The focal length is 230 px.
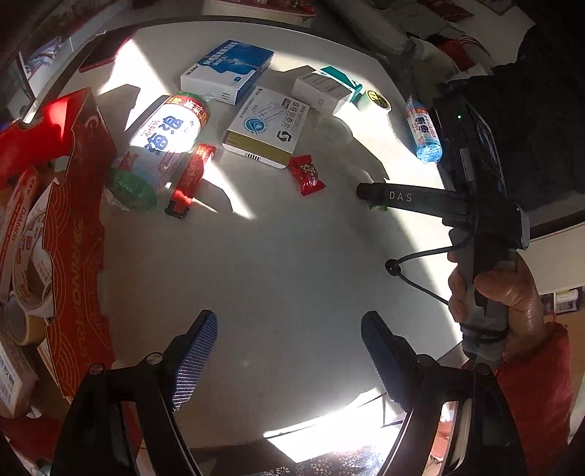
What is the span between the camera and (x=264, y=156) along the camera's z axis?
0.638ft

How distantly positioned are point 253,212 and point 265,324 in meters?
0.10

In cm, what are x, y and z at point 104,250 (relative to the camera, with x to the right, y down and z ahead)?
(-15.8, -0.2, 14.5)

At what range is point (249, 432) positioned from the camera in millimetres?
153

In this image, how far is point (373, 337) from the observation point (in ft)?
0.30

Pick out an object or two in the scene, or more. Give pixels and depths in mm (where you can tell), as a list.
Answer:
- green candy (377,207)
- red lighter (189,178): 168 mm
- green bag roll (160,147): 135 mm
- red cardboard box (76,233)

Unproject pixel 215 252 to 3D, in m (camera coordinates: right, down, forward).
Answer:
(-0.060, 0.000, 0.178)

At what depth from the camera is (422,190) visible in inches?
5.35

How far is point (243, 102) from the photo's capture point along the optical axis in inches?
8.40

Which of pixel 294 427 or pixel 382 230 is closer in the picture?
pixel 294 427

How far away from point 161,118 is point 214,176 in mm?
74

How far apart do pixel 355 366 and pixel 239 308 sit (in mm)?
129

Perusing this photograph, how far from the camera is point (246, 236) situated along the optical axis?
189mm

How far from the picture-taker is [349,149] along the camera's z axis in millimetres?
248

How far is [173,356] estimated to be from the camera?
0.234ft

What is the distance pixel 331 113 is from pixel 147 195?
0.23 meters

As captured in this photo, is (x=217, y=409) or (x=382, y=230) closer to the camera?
(x=217, y=409)

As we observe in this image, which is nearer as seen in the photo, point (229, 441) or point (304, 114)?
point (229, 441)
